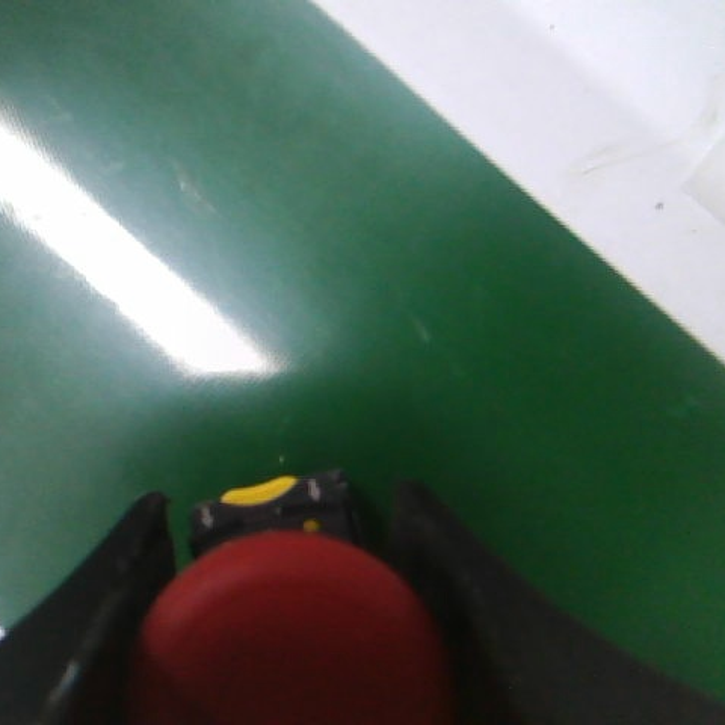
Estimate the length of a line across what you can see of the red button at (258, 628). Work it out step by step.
Real size ≈ 3.5 cm
Opposite edges: (142, 628), (434, 628)
Size in pixels = 434 − 142 = 292 px
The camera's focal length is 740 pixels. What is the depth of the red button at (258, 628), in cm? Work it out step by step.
Depth = focal length × real size / size in pixels = 740 × 3.5 / 292 = 8.9 cm
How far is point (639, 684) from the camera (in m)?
0.065
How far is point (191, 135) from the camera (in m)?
0.169
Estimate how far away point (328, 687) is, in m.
0.085
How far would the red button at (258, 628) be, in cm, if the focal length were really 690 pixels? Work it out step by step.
Depth = focal length × real size / size in pixels = 690 × 3.5 / 292 = 8.3 cm
